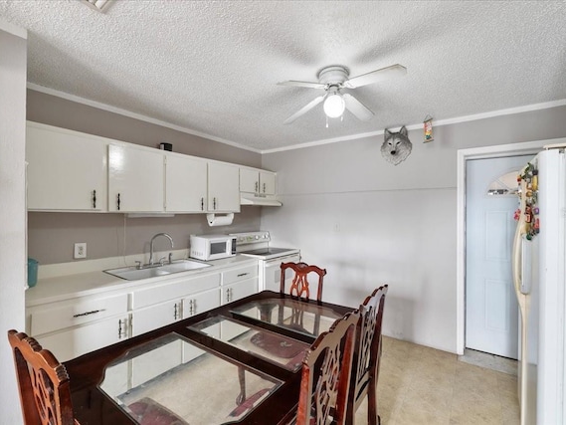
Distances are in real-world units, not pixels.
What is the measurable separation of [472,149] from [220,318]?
108 inches

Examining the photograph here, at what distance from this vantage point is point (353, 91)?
216 centimetres

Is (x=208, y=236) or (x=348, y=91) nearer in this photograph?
(x=348, y=91)

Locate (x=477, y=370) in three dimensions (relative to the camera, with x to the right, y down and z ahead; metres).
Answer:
(1.77, 1.43, 2.43)

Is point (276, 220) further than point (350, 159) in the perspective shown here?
Yes

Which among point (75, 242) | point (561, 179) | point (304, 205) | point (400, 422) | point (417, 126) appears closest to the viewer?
point (561, 179)

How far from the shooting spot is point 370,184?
323cm

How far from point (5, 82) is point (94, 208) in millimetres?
1013

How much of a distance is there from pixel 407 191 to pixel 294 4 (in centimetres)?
229

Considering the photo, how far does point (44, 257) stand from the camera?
7.29 feet

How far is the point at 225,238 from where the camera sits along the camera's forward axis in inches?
128

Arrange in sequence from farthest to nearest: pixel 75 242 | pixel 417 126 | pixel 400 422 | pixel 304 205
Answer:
1. pixel 304 205
2. pixel 417 126
3. pixel 75 242
4. pixel 400 422

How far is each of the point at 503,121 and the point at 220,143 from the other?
310 cm

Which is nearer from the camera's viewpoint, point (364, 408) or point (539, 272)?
point (539, 272)

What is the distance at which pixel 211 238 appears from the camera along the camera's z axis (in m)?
3.14

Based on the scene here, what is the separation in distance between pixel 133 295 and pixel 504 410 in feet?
9.48

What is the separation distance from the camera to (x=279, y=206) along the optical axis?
13.2 feet

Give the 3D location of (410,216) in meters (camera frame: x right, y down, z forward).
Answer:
(1.40, 0.04, 2.97)

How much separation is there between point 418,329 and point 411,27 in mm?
2805

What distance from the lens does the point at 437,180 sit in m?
2.82

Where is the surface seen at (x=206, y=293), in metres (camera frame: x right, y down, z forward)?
(-0.74, 0.79, 2.72)

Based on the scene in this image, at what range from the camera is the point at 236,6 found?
1.30m

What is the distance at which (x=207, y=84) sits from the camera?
6.86 ft
